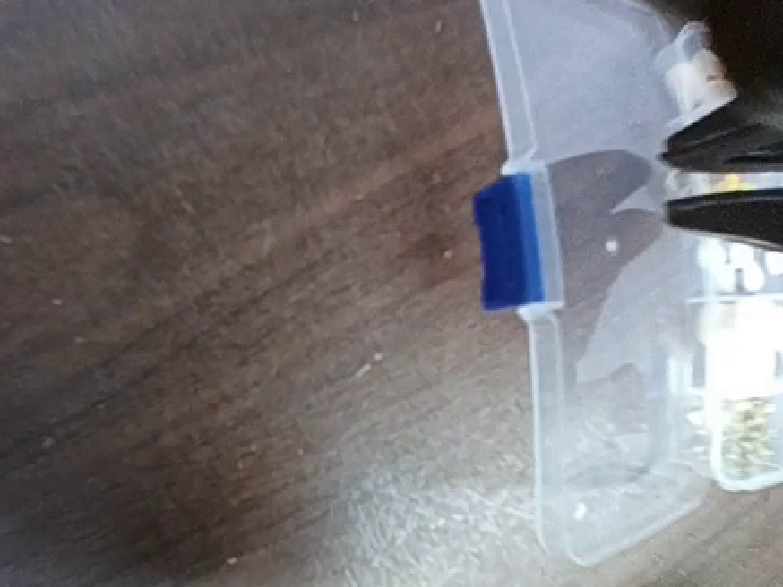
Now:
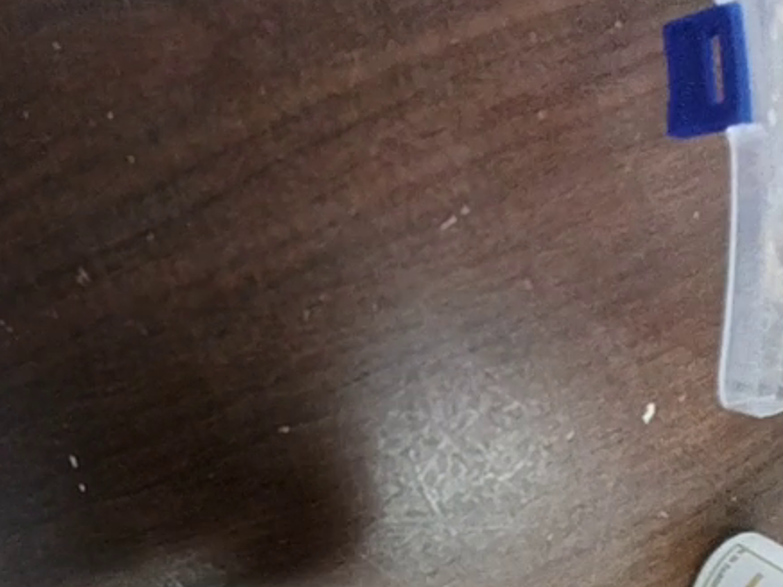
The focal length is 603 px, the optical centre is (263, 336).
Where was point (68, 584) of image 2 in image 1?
out of view
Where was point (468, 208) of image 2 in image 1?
[381, 354]
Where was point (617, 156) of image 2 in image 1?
hidden
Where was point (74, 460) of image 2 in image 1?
out of view
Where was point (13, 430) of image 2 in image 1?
[4, 569]
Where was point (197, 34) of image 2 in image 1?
[124, 221]
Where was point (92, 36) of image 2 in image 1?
[34, 229]
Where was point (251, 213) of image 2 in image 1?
[184, 381]
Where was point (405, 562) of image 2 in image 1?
out of view
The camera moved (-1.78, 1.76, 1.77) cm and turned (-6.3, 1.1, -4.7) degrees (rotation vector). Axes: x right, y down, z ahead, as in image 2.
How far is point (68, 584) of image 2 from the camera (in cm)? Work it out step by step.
In image 1: out of view, so can't triangulate
Depth by eye: about 12.2 cm
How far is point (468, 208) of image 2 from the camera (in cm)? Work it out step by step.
In image 1: (381, 354)
Lens distortion: too large to triangulate
Depth by eye: about 11.7 cm
